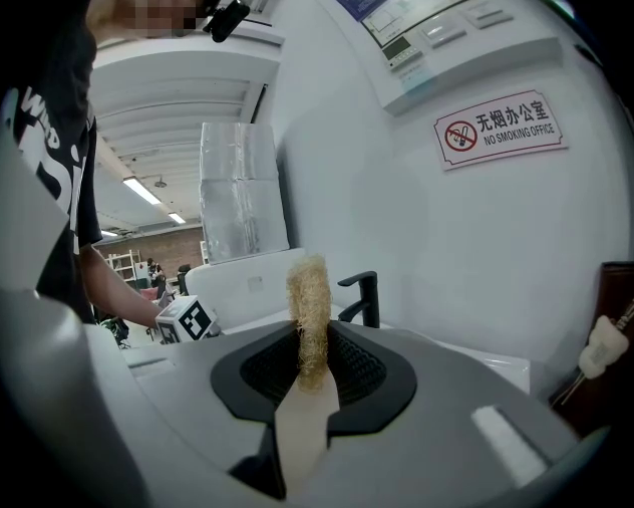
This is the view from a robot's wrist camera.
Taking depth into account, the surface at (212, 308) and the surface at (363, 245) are 576 mm apart.
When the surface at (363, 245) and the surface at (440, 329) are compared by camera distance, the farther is the surface at (363, 245).
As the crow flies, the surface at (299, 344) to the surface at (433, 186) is 361 mm.
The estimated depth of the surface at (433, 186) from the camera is 251 mm.
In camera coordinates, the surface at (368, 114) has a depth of 319 mm.
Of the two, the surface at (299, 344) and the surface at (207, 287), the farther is the surface at (207, 287).
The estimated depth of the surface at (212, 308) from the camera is 483 mm.
